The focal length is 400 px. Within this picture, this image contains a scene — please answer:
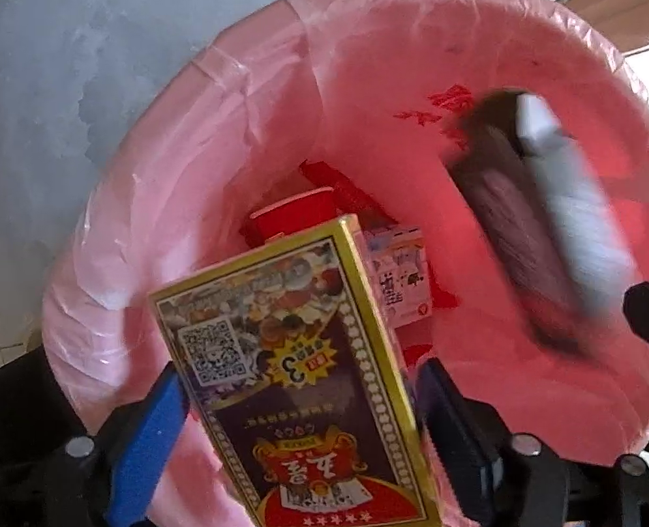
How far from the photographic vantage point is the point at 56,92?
31.6 cm

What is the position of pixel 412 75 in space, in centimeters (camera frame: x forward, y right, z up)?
(15.1, 3.7, 7.8)

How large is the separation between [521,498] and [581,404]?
16.2cm

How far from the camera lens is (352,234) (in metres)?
0.09

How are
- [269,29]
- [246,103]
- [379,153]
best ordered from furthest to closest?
1. [379,153]
2. [246,103]
3. [269,29]

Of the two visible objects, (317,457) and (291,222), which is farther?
(291,222)

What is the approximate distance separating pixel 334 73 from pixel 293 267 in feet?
0.26

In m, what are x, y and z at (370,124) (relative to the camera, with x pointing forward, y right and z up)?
(0.226, 0.028, 0.082)

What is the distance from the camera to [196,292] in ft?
0.31

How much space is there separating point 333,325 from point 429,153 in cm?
20.0

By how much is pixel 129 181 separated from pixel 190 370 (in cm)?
5.2

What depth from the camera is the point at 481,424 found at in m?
0.08

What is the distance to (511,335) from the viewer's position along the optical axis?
10.19 inches

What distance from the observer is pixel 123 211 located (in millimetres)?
92

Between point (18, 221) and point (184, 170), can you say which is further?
point (18, 221)

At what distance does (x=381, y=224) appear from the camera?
0.36m

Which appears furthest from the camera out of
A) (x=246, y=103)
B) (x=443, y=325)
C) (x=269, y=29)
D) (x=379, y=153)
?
(x=443, y=325)

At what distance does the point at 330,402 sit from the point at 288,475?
0.092ft

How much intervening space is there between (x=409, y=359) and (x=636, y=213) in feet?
0.69

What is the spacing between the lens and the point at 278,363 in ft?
0.31

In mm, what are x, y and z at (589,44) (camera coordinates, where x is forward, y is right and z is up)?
(100, 92, 75)

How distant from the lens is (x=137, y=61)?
32.3 centimetres

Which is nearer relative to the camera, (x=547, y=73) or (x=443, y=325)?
(x=547, y=73)
